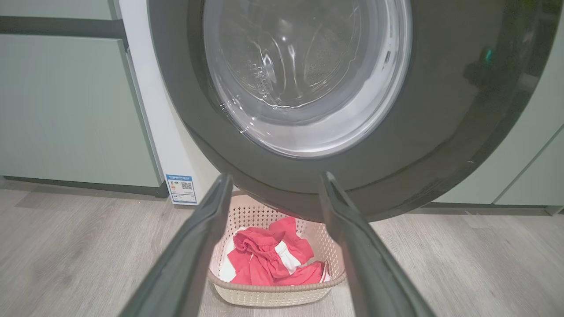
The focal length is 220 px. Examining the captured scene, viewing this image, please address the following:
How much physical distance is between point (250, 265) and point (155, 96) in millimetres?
427

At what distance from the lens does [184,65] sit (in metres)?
0.376

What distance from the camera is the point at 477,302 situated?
0.539 m

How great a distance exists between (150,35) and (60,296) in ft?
1.979

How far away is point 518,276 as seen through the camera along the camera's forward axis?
0.610 metres

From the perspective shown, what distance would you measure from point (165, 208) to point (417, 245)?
0.813 meters

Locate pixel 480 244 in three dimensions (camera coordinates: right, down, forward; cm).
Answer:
(67.3, 26.4, 70.0)

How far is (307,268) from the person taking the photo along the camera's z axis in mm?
500

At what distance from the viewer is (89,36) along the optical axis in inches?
15.35

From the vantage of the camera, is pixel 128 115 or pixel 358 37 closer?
pixel 358 37

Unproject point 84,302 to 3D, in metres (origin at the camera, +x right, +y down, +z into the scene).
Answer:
(-0.446, 0.308, 0.457)

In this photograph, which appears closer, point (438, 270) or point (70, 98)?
point (70, 98)

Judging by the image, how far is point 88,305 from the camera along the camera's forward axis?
0.453m

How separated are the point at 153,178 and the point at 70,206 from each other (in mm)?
330

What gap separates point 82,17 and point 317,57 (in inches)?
17.36

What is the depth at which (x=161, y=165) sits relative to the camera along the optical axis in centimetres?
56.4

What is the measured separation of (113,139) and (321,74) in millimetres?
522

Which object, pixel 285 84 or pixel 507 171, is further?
pixel 507 171

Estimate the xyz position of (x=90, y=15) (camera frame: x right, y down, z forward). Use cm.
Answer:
(-34.4, -27.3, 36.5)

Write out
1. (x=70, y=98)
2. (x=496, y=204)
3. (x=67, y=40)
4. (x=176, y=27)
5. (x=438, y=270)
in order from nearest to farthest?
(x=176, y=27) < (x=67, y=40) < (x=70, y=98) < (x=438, y=270) < (x=496, y=204)

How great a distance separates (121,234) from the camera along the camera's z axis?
1.978ft

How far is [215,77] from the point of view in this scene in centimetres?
42.4

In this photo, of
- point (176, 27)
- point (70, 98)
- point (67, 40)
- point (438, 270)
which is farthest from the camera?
point (438, 270)
